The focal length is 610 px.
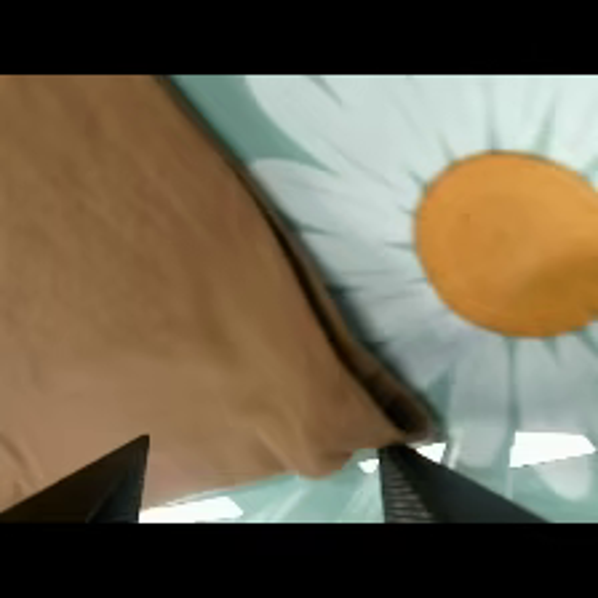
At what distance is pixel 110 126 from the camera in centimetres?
16.0

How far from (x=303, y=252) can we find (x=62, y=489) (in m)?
0.082

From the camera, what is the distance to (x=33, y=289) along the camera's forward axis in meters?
0.222

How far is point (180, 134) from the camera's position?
150 mm

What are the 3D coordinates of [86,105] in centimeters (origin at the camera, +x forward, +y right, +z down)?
(16.1, -4.5, -5.9)

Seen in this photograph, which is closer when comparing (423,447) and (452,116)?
(452,116)

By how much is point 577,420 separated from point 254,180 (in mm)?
94

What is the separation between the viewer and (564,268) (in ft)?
0.393

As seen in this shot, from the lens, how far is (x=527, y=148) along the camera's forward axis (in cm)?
11.0

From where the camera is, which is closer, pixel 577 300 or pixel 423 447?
pixel 577 300

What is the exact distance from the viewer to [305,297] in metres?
0.159

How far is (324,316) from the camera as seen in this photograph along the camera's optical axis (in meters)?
0.162

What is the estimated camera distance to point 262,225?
0.154 metres

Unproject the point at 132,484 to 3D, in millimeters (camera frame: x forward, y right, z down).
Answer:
(172, -36, 43)

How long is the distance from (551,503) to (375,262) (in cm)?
8.1

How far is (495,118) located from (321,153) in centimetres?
3.8

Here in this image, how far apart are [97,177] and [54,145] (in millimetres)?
17

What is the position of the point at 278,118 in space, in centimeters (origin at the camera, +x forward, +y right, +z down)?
(13.5, 0.4, -4.7)

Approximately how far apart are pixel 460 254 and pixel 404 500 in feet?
0.250

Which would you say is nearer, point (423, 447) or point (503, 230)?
point (503, 230)

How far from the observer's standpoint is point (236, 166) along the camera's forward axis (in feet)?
0.489
